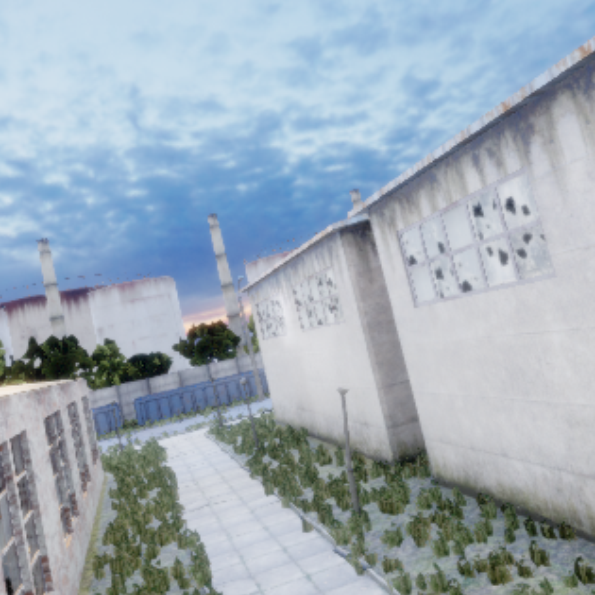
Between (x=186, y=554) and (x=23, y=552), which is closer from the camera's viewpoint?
(x=23, y=552)

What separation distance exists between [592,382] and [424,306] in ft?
18.2

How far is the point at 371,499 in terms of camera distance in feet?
55.7

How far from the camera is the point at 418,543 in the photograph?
43.0 ft

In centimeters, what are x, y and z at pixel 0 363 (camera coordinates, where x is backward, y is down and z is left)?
(-5581, 605, 2769)

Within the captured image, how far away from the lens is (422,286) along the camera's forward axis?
17.8 metres

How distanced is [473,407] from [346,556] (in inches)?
179

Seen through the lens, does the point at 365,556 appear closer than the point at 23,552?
No

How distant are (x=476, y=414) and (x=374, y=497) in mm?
4251

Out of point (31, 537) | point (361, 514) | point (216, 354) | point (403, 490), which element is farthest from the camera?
point (216, 354)

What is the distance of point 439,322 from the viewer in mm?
15225

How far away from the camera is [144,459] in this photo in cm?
3158

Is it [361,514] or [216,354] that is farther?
[216,354]

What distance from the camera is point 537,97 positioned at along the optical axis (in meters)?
10.4

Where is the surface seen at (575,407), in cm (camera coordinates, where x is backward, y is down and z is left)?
(-1124, 196, -501)

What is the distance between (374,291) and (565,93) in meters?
11.2

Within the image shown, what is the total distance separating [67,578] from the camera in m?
13.8

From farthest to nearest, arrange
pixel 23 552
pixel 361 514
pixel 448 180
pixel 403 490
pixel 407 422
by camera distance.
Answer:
pixel 407 422
pixel 403 490
pixel 361 514
pixel 448 180
pixel 23 552

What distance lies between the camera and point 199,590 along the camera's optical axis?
44.1ft

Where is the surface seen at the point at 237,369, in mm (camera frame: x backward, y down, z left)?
(-60016, 6967, 6082)

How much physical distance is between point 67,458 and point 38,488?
5999 mm

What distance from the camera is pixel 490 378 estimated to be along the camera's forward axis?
44.7ft

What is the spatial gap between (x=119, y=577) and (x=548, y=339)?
11.2 m
